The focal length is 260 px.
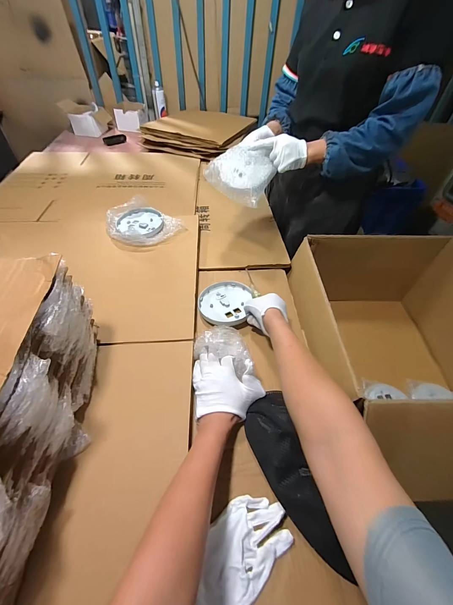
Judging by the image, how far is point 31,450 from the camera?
1.101ft

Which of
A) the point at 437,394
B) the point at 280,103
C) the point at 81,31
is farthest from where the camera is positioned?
the point at 81,31

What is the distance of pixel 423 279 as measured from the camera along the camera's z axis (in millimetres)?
827

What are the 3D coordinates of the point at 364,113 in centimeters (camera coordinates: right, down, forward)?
(32.2, -44.2, 61.4)

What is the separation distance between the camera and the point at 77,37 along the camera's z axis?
121.1 centimetres

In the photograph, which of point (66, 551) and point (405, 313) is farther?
point (405, 313)

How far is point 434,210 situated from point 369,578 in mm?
1862

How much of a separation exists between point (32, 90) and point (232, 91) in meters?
1.025

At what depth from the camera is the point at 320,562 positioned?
1.159 ft

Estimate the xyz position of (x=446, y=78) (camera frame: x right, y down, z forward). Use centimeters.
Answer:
(112.4, -114.1, 134.5)

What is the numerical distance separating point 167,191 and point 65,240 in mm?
391

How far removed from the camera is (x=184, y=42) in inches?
49.14

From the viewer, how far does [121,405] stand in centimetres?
48.6

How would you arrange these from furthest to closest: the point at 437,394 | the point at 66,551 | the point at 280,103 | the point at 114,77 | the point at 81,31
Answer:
the point at 114,77
the point at 81,31
the point at 280,103
the point at 437,394
the point at 66,551

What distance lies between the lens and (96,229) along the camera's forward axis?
0.798 metres

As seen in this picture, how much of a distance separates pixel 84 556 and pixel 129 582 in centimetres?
19.3

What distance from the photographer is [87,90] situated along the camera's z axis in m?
1.359

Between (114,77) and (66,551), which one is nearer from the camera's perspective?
(66,551)

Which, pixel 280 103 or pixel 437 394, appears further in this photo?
pixel 280 103

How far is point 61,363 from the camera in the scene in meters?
0.402

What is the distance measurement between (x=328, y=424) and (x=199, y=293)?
44.3cm

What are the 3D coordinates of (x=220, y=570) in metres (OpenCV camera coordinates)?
(-0.008, 0.357, 0.351)

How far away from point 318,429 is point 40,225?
0.910 metres
